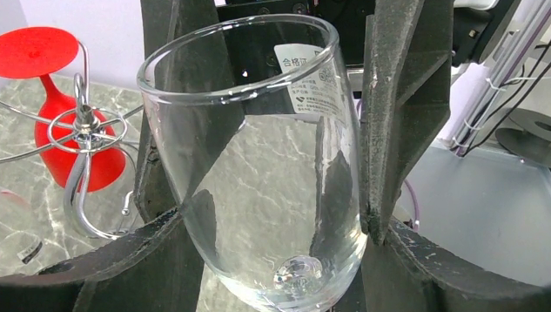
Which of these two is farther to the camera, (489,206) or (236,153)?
(489,206)

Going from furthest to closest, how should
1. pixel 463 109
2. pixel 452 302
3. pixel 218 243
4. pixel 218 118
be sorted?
pixel 463 109, pixel 218 243, pixel 218 118, pixel 452 302

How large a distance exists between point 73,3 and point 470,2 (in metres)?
0.766

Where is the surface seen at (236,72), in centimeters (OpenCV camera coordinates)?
(-1.2, -2.5, 11.5)

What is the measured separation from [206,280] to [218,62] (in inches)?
20.31

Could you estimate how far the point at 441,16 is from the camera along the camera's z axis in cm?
11.9

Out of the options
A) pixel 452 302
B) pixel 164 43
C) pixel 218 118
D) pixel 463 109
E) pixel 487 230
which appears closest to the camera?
pixel 452 302

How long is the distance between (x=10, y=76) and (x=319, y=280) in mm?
336

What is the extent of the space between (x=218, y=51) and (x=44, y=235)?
60.6cm

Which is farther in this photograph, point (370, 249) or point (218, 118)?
point (370, 249)

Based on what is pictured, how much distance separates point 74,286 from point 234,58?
0.074 m

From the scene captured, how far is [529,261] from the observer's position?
0.673 m

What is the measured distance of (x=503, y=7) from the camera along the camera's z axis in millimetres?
412

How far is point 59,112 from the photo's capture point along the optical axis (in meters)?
0.388

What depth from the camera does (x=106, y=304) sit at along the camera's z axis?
70mm

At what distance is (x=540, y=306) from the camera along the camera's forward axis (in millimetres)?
39

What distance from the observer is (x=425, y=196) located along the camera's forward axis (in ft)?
2.489

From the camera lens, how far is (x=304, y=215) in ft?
0.309

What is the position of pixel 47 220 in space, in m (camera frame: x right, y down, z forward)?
(-0.358, 0.101, 0.613)

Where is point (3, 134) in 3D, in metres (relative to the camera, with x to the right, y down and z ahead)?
(-0.503, -0.040, 0.728)

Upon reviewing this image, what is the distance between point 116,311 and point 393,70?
88 millimetres

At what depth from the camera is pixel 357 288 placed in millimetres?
588
